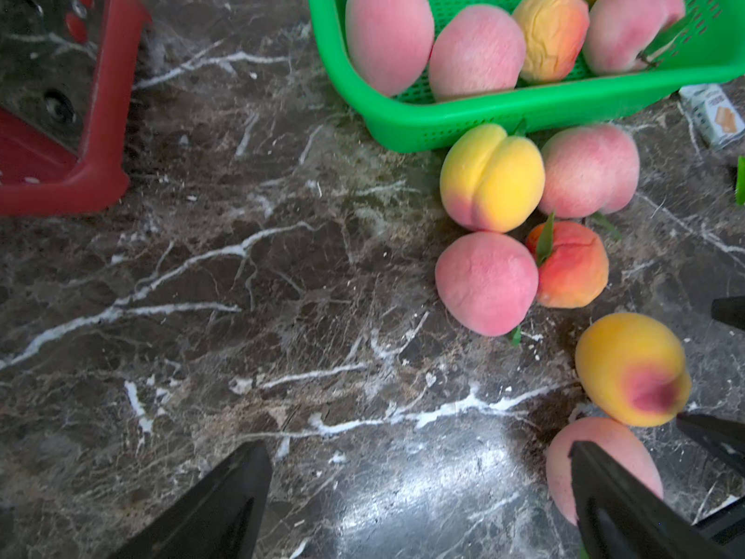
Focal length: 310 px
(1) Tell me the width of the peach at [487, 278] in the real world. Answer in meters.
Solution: Around 0.073 meters across.
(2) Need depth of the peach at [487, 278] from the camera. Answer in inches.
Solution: 8.7 inches, roughly.
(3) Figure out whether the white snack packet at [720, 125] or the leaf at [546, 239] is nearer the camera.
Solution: The leaf, I think.
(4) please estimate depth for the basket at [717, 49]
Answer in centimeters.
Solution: Roughly 28.4 centimeters.
